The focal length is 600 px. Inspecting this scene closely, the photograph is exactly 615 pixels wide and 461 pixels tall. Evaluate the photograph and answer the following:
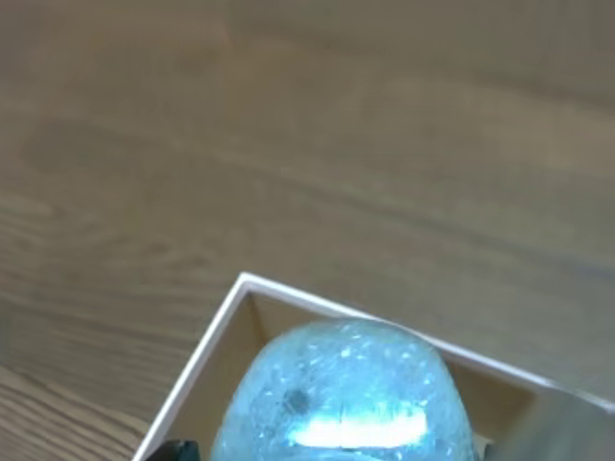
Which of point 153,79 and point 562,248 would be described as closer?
point 562,248

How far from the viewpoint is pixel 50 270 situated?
0.444m

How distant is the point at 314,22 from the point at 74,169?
0.245 m

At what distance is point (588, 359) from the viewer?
36.4 cm

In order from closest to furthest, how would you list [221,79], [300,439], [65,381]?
[300,439], [65,381], [221,79]

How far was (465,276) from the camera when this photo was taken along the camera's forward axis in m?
0.407

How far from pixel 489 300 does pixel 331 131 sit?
19.4 centimetres

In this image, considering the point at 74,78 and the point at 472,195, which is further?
the point at 74,78

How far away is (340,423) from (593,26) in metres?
0.437

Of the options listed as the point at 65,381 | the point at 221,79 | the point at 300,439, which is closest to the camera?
the point at 300,439

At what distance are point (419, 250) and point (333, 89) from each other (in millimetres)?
181

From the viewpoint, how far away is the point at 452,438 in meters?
0.095

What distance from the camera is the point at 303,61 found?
1.805ft

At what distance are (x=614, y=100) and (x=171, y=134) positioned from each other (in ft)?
1.195

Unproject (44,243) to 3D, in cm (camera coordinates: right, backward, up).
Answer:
(-19.8, -45.9, -1.0)

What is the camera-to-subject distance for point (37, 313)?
1.391 feet

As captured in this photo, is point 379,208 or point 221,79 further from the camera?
point 221,79

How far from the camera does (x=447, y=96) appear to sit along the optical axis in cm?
50.7

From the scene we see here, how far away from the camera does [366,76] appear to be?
53.1 centimetres

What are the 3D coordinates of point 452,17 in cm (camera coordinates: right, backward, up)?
(11.6, -47.8, 16.9)

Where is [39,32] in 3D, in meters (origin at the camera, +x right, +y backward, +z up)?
(-0.266, -0.613, 0.197)

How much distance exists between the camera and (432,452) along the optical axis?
0.091m

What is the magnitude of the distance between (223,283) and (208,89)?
20.3cm
